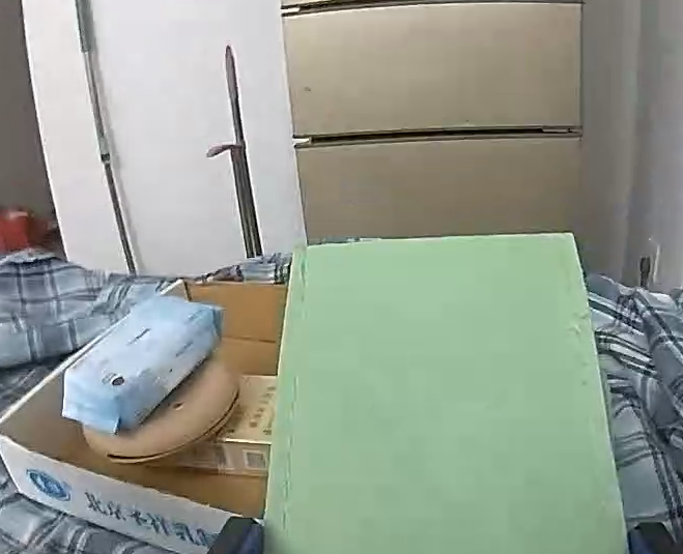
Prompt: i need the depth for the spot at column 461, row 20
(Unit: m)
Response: 1.029 meters

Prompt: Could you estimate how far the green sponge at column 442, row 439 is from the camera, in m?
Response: 0.121 meters

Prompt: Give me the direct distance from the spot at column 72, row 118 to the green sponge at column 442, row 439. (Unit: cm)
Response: 189.6 centimeters

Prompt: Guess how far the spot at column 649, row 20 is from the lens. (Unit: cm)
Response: 132.7 centimeters

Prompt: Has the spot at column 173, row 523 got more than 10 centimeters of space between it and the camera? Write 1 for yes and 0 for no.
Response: 1

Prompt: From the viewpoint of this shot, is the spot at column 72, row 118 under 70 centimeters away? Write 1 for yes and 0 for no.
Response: 0

